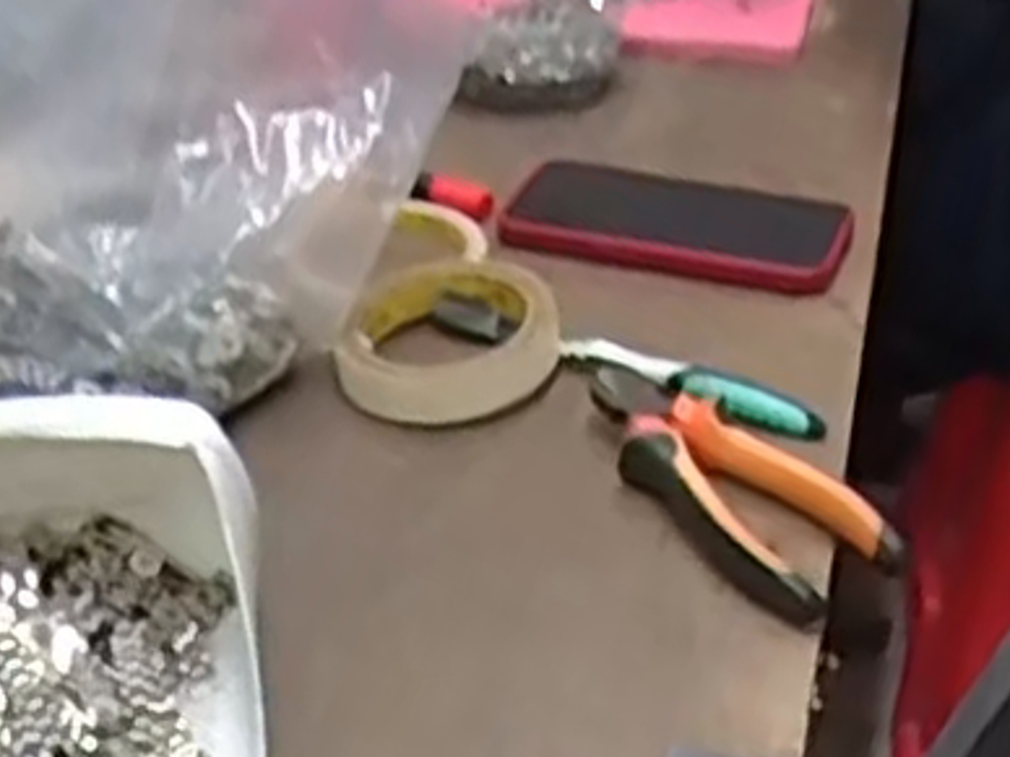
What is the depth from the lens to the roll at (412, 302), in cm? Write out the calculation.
Edges: (332, 353), (560, 353)
True size across the view ≈ 10.1 cm
Size in the image = 560 - 332 = 228 px
Focal length ≈ 1610 px
Distance from the camera = focal length × true size / size in the image = 1610 × 10.1 / 228 = 71.3 cm
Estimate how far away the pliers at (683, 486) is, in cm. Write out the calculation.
Edges: (593, 367), (899, 571)
True size across the view ≈ 14.3 cm
Size in the image = √((899 - 593)² + (571 - 367)²) = 368 px
Distance from the camera = focal length × true size / size in the image = 1610 × 14.3 / 368 = 62.6 cm
